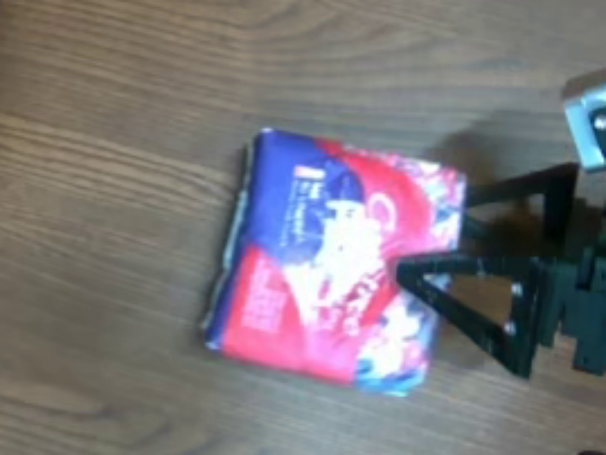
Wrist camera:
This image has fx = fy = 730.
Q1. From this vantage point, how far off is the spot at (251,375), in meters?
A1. 0.463 meters, roughly.

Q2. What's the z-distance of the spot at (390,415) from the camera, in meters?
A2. Depth: 0.471 meters.

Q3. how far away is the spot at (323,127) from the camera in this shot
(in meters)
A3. 0.486 meters.

